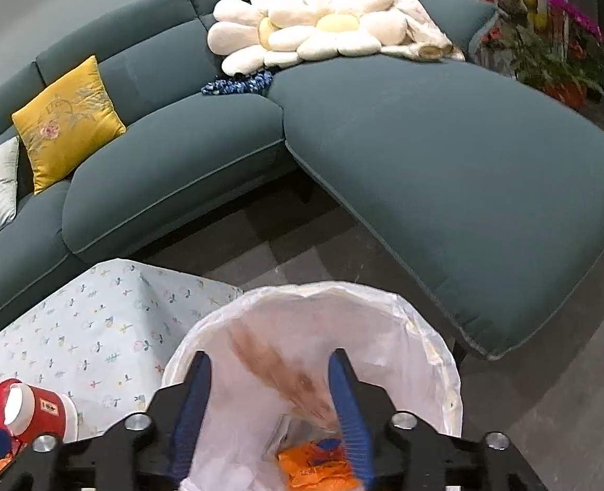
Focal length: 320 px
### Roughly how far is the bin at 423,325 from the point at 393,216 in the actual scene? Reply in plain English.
Taking depth into account, the bin at 423,325 and the point at 393,216 are 28.4 cm apart.

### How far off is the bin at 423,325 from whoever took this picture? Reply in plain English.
The camera sees the bin at 423,325 at a depth of 25.7 cm.

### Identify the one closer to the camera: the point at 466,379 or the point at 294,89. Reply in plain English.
When the point at 466,379 and the point at 294,89 are compared by distance to the camera, the closer is the point at 466,379.

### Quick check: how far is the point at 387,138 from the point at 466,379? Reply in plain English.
The real-world distance between the point at 387,138 and the point at 466,379 is approximately 53.9 cm.

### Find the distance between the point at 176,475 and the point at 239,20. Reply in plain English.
The point at 239,20 lies at a distance from the point at 176,475 of about 138.4 cm.

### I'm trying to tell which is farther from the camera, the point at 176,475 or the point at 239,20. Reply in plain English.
Depth comparison of the point at 176,475 and the point at 239,20: the farther is the point at 239,20.

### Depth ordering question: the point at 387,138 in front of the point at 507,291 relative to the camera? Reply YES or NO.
NO

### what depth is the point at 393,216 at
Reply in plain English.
In this image, the depth of the point at 393,216 is roughly 51.3 cm.

